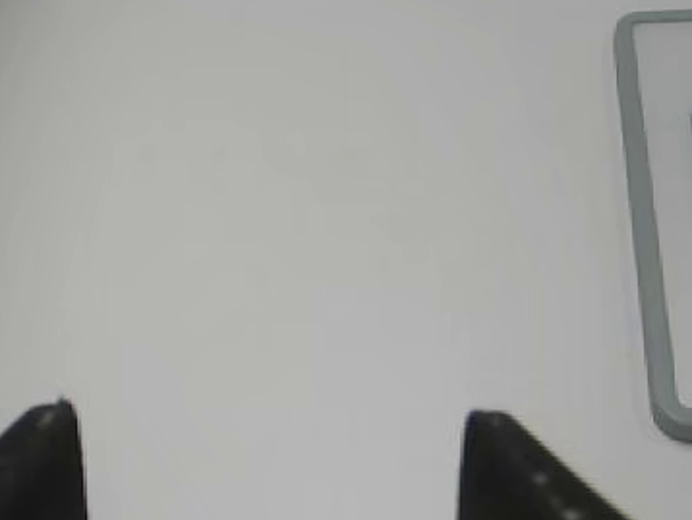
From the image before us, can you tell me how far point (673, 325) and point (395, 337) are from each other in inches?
4.08

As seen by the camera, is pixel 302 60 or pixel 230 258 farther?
pixel 302 60

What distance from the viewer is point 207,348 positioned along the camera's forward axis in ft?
1.291

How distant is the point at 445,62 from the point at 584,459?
0.717 ft

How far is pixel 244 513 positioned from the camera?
349 millimetres

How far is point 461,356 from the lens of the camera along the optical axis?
0.379 metres

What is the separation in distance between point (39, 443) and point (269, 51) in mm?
424

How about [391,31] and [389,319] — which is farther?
[391,31]

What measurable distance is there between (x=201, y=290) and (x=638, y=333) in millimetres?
178

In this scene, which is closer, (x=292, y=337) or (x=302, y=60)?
(x=292, y=337)

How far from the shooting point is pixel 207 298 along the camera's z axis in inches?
16.13

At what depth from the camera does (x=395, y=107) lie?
1.537 feet

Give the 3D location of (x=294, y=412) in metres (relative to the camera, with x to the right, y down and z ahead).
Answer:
(-0.020, 0.059, 0.371)

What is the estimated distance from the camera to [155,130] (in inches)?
18.83

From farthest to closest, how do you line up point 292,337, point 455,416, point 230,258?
point 230,258 > point 292,337 > point 455,416

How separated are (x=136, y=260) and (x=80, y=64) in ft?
0.502

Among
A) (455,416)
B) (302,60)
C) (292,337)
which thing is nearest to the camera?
(455,416)

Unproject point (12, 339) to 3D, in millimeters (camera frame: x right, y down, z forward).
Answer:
(-146, 35, 407)

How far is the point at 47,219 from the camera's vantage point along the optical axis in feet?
1.474

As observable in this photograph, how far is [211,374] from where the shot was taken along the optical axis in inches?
15.18

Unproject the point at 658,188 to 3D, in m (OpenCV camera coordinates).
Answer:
(0.130, -0.030, 0.415)

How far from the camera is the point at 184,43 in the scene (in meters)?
0.518

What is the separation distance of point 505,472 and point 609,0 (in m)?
0.440
